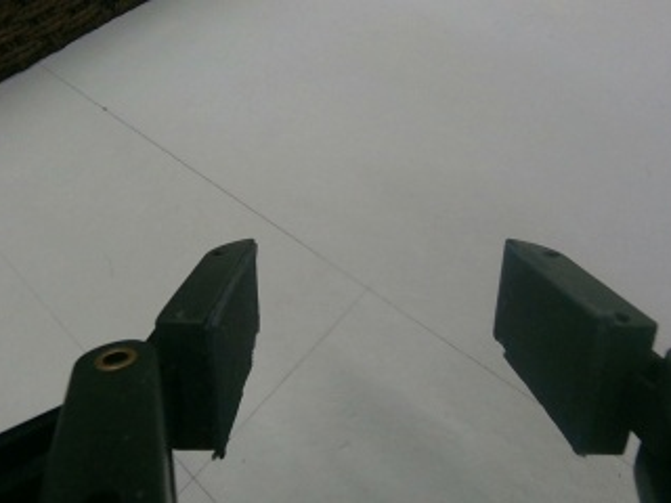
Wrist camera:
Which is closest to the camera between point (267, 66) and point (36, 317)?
point (36, 317)
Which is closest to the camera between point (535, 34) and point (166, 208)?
point (166, 208)
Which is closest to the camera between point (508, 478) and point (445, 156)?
point (508, 478)
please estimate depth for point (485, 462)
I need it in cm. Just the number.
14.5
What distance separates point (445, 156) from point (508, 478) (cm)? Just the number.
14.3
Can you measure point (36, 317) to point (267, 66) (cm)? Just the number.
18.7
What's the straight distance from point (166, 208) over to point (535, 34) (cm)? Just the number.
23.6
